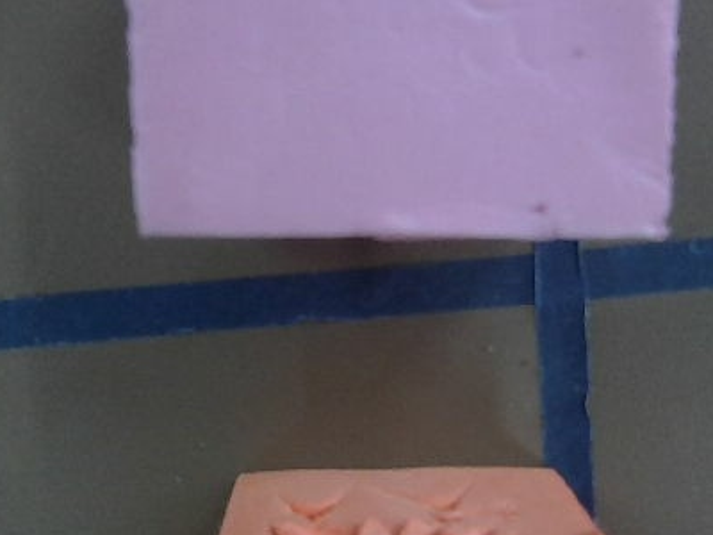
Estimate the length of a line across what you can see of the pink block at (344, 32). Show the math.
Physical span: about 6.2 cm
Endpoints: (131, 32), (674, 32)
Span in pixels = 674 - 131 = 543 px
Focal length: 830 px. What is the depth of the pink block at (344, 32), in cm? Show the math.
Depth = focal length * physical span / span in pixels = 830 * 6.2 / 543 = 9.5 cm
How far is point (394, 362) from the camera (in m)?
0.16
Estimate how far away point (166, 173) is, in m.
0.10
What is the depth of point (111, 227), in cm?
15.4
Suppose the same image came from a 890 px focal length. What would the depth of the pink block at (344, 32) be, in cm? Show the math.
Depth = focal length * physical span / span in pixels = 890 * 6.2 / 543 = 10.2 cm
